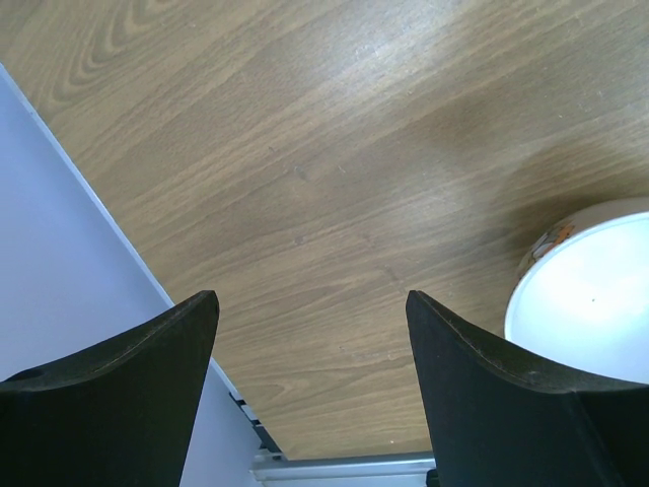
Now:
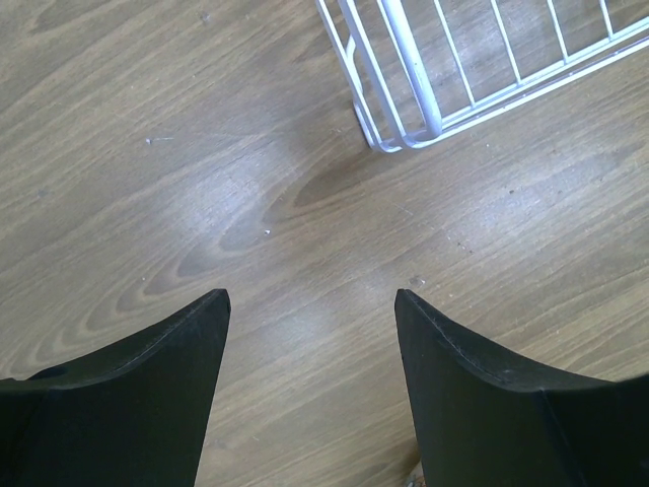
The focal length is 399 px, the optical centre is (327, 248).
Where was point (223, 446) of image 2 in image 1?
[303, 176]
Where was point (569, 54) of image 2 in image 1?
out of view
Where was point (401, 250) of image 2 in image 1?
out of view
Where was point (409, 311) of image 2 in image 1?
on the gripper
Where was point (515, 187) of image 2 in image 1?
out of view
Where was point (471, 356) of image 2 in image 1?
on the gripper
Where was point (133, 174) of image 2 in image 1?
out of view
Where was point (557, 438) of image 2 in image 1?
on the gripper
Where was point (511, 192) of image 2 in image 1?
out of view
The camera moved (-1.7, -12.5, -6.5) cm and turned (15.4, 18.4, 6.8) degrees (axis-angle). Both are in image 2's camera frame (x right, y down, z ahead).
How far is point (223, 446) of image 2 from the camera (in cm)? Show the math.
In image 1: (303, 176)
Lens distortion: small
With the camera's turn undone = (303, 176) rotated by (-15.4, -18.4, -6.8) degrees = (165, 295)
Disparity in y = 295 - 446 = -151 px
Pixels from centre = 295 - 248 = 47 px
Depth = (focal length * move down - pixels from centre * move ahead) / disparity = (399 * (-12.5) - 47 * (-6.5)) / (-151) = (-4987.5 - (-305.5)) / (-151) = -4682 / (-151) = 31.0 cm
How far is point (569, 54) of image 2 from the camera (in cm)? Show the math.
In image 1: out of view, so can't triangulate
Depth by eye: about 24.9 cm
